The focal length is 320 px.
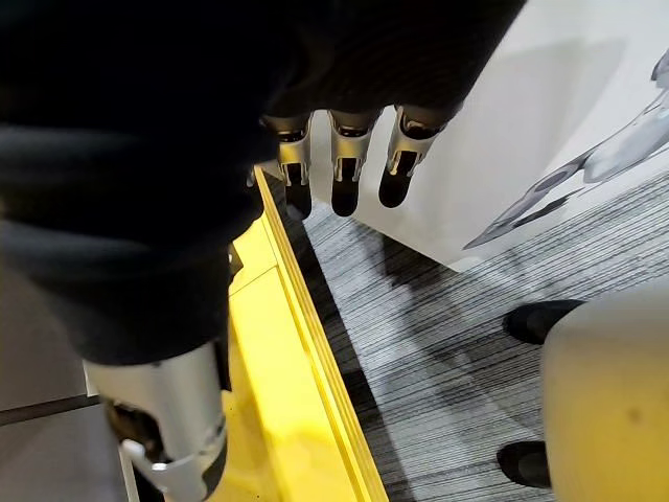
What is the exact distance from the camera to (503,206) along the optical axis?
1.021 feet

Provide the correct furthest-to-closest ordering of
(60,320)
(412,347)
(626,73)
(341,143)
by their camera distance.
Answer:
(412,347) → (626,73) → (341,143) → (60,320)

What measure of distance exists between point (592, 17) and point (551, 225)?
16.53 inches

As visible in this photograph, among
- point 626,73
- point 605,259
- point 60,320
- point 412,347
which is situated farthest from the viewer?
point 412,347

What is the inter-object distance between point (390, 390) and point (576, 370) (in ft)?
1.43

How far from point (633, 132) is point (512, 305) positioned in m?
0.33

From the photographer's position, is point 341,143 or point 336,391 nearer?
point 341,143

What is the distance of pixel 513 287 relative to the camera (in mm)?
512

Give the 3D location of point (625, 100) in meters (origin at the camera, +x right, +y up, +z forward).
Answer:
(0.181, 0.098, 0.185)

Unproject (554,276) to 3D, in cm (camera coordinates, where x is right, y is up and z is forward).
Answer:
(35.4, -1.9, 48.5)

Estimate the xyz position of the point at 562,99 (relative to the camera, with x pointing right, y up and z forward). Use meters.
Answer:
(0.131, 0.090, 0.171)

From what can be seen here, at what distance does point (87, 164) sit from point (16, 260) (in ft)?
0.06

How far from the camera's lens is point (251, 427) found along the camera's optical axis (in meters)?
0.49

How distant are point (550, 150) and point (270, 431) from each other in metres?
0.48

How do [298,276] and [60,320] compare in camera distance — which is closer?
[60,320]

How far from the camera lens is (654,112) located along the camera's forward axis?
20.6 centimetres

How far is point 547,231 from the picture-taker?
1.613 feet

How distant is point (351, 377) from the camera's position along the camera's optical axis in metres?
0.65

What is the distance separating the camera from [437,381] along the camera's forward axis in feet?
1.84

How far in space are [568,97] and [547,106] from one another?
0.036 feet

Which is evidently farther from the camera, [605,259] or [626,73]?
[605,259]

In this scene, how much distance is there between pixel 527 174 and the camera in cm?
25.2

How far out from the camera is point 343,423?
1.464 ft
